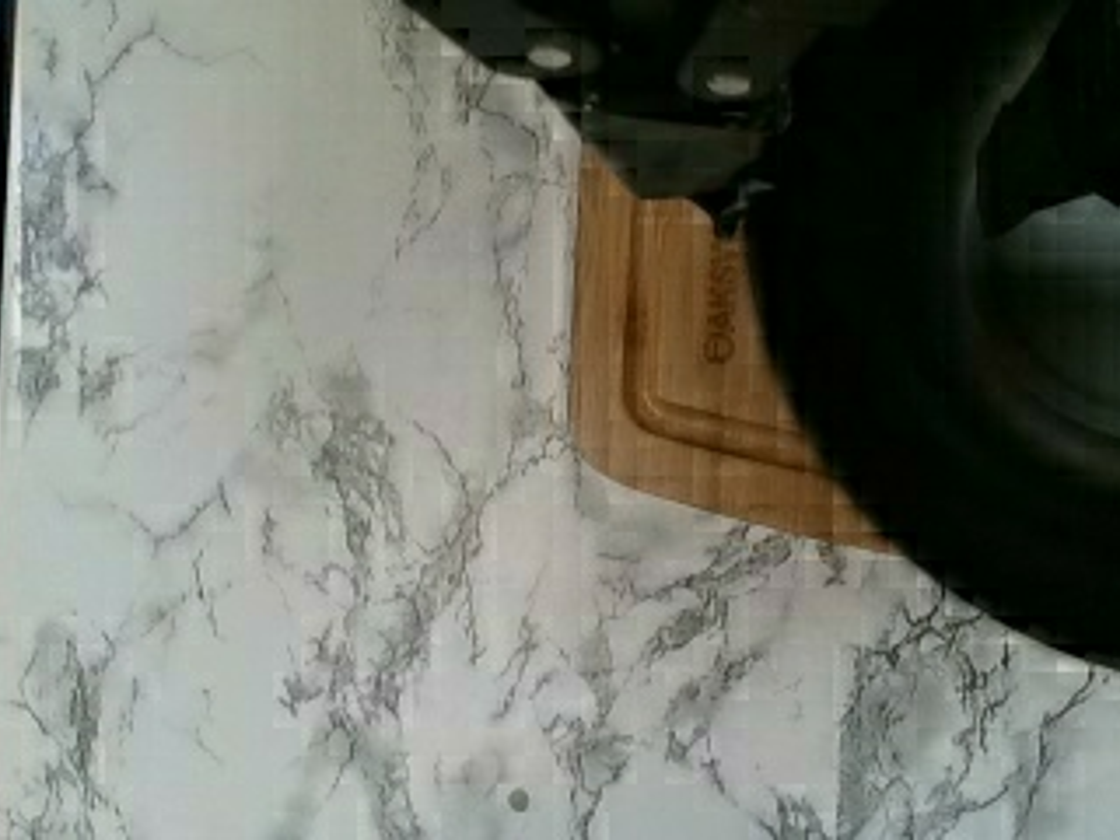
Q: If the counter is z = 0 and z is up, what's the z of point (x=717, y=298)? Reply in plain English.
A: It's 0.017 m up.
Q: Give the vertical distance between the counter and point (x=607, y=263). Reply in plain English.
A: Its height is 0.019 m.
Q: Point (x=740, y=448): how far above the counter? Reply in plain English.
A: It's 0.019 m up.
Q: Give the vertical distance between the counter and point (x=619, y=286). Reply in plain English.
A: It's 0.019 m up.
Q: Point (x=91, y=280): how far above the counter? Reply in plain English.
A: It's 0.000 m up.
